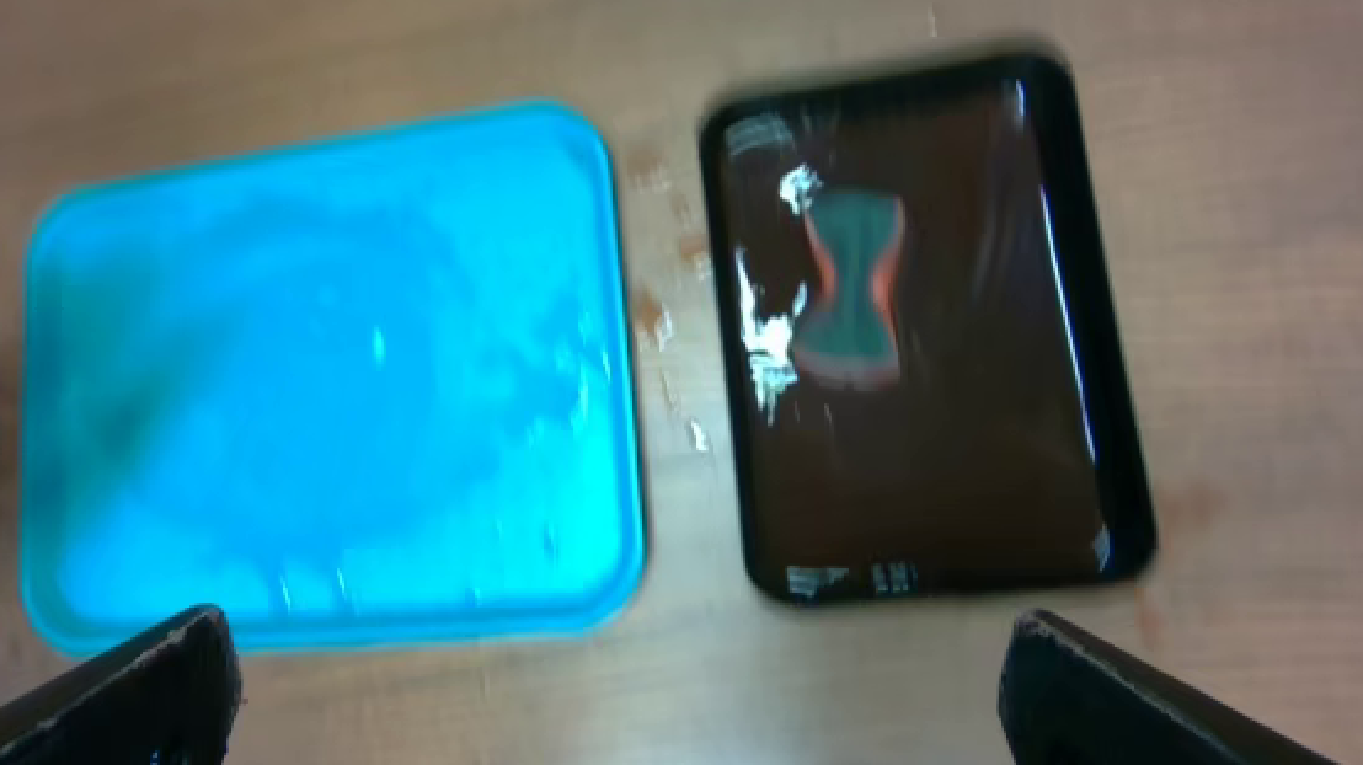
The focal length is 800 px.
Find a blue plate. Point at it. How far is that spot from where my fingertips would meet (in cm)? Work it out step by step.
Where the fingertips would meet: at (613, 651), depth ≈ 9.5 cm
Blue plate: at (330, 456), depth ≈ 48.7 cm
Ahead = object depth − fingertip depth = 48.7 − 9.5 = 39.2 cm
Right of the fingertips ≈ -17.3 cm
Down from the fingertips ≈ 2.5 cm
Distance = √(ahead² + right² + down²) = √(39.2² + (-17.3)² + 2.5²) = 42.9 cm
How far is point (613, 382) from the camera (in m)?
0.453
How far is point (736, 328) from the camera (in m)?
0.443
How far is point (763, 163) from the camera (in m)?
0.450
